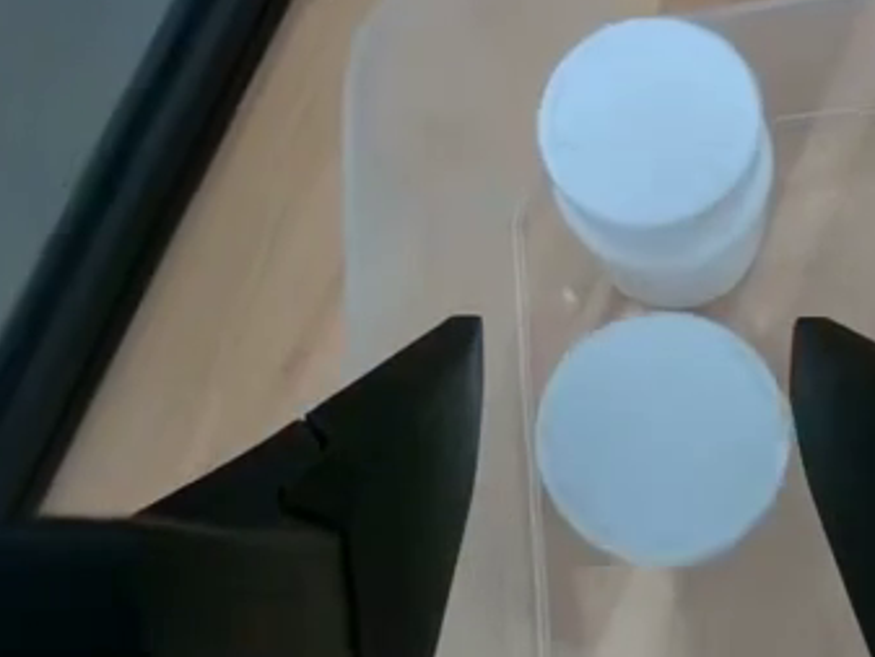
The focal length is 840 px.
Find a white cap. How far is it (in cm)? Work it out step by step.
Position in the image: (663, 432)
Opposite edges: (573, 348), (751, 526)
Size in pixels = √((751 - 573)² + (526 - 348)²) = 252 px
Real size ≈ 3.7 cm
Depth = focal length · real size / size in pixels = 840 · 3.7 / 252 = 12.3 cm
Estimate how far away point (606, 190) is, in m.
0.138
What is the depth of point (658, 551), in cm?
12.6
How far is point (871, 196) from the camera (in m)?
0.199
